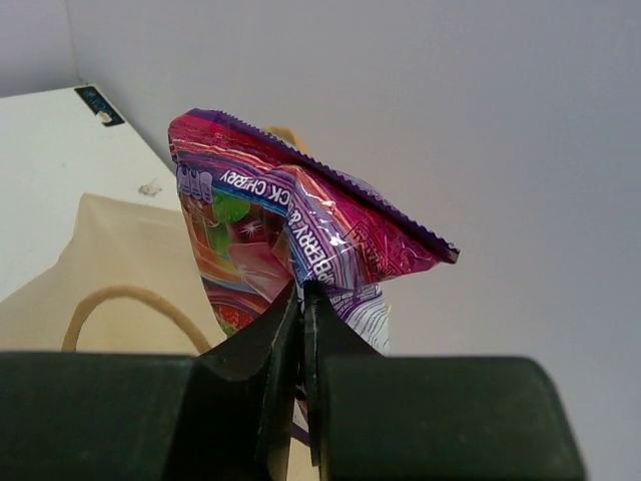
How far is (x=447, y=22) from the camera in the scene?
0.279m

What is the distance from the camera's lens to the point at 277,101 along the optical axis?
1.388 ft

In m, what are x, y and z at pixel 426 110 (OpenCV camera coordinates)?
(0.085, -0.110, 0.317)

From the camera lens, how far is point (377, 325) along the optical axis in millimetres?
145

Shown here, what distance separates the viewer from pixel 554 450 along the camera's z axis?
0.098ft

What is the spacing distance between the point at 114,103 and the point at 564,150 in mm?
687

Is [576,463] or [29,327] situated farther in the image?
[29,327]

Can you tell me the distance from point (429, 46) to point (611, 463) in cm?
37.7

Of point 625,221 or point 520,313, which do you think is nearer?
point 625,221

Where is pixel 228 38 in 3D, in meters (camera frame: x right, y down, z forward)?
(-0.102, -0.231, 0.432)

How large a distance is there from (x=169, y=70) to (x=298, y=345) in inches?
21.77

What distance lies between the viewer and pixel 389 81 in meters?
0.328

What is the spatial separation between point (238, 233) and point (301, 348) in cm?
7.6

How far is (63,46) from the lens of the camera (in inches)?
26.07

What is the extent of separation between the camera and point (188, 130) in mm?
157

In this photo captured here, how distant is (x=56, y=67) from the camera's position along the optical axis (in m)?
0.677

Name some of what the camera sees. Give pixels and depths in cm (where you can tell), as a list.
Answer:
- paper bag (110, 250)
- purple candy bag (290, 230): 12.5 cm

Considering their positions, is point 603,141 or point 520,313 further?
point 520,313
